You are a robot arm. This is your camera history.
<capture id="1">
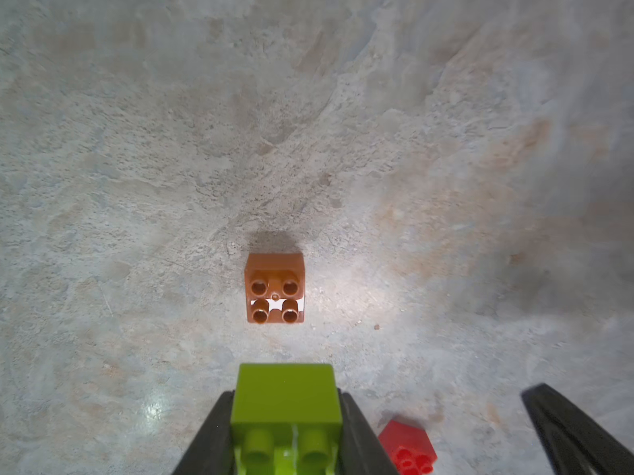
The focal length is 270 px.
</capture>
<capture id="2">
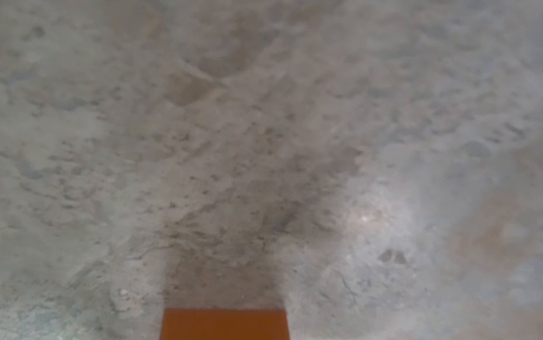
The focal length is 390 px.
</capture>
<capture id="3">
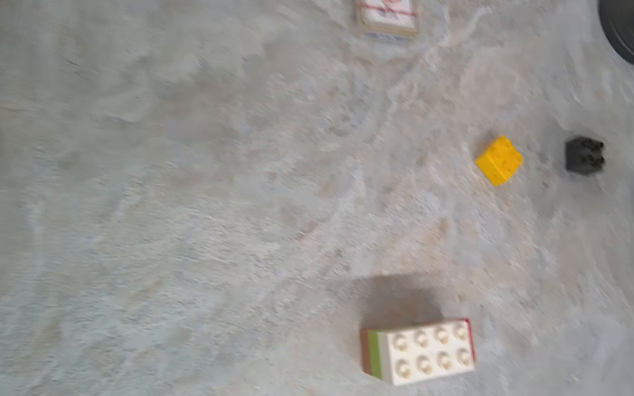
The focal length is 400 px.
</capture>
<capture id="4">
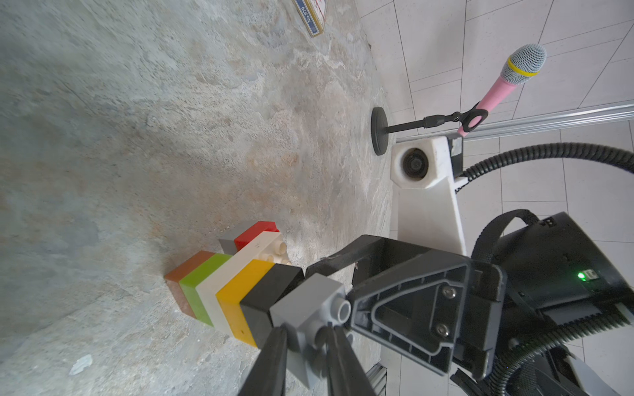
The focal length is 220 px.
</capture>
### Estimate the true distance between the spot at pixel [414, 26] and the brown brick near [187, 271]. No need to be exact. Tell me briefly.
It comes to 603mm.

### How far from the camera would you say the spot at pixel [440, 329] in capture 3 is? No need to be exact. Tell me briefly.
270mm from the camera.

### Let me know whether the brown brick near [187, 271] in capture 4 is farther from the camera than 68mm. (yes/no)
Yes.

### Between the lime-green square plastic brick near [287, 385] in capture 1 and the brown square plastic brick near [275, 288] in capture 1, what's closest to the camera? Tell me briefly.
The lime-green square plastic brick sits closer.

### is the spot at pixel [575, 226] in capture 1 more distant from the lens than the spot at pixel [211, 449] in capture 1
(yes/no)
Yes.

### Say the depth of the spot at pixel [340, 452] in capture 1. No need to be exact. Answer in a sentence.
The camera is 75mm from the spot at pixel [340, 452] in capture 1.

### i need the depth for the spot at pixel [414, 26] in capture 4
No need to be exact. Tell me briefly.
473mm from the camera.

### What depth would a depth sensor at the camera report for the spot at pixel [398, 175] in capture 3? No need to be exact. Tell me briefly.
The depth is 341mm.

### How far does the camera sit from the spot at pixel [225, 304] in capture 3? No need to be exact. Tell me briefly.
I'd say 287mm.

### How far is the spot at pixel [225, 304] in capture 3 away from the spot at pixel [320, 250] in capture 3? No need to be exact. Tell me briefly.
They're about 78mm apart.

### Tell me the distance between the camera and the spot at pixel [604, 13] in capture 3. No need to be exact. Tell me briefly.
Depth: 445mm.

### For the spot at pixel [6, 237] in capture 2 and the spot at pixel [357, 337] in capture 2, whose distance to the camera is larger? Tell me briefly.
The spot at pixel [357, 337] in capture 2 is more distant.

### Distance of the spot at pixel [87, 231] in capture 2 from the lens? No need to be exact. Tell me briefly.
It's 79mm away.

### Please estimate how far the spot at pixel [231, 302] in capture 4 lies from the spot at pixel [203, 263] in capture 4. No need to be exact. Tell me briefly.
Straight line: 49mm.

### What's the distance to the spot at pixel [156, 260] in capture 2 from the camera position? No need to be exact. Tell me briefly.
About 84mm from the camera.

